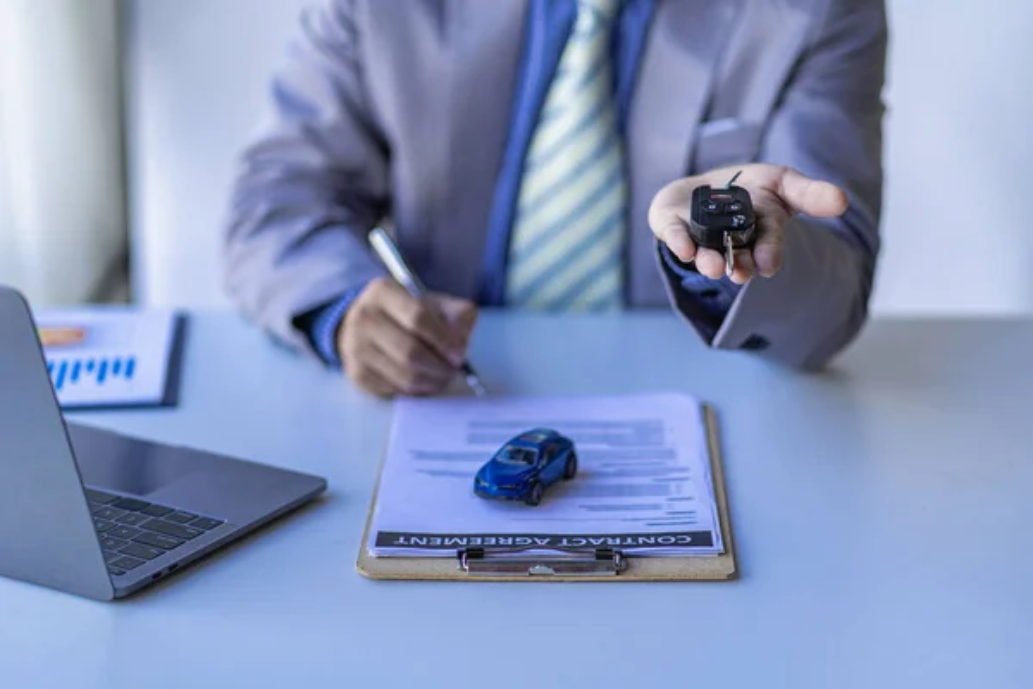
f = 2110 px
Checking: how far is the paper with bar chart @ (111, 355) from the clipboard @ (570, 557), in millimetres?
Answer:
497 millimetres.
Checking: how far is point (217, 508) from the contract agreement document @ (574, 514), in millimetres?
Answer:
228 millimetres.
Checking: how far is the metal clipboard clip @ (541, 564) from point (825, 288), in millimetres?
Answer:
383 millimetres.
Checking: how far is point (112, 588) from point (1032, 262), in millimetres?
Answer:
1220 millimetres.
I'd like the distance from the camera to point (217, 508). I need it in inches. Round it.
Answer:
53 inches.
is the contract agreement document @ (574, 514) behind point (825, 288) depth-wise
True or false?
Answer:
False.
